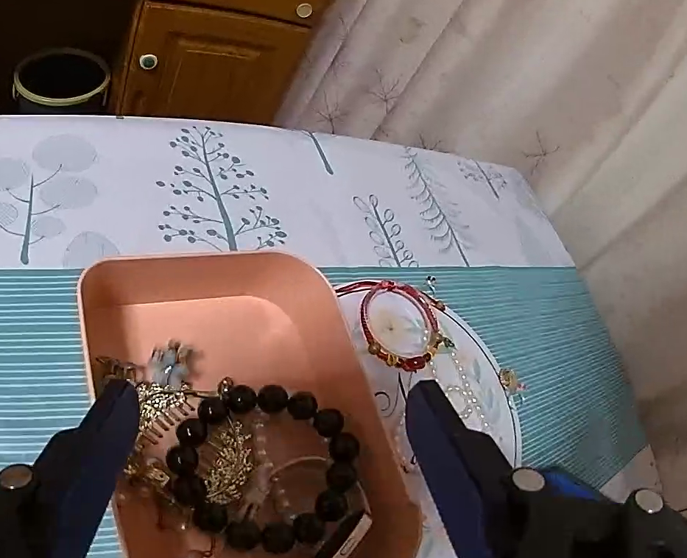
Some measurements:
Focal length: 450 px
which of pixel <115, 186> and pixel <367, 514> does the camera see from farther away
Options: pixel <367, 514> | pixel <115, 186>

pixel <115, 186>

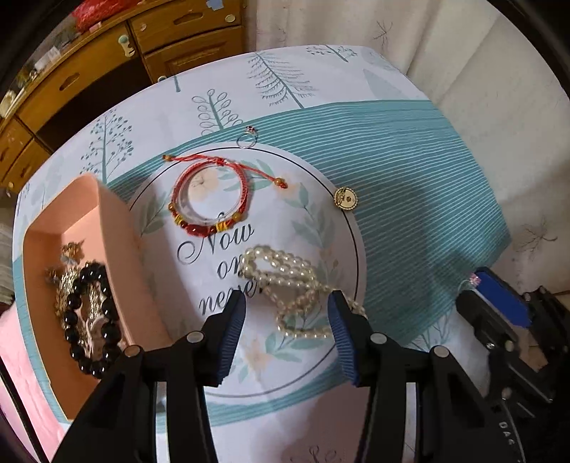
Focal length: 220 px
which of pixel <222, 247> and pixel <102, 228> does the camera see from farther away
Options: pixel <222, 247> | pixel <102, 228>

pixel <222, 247>

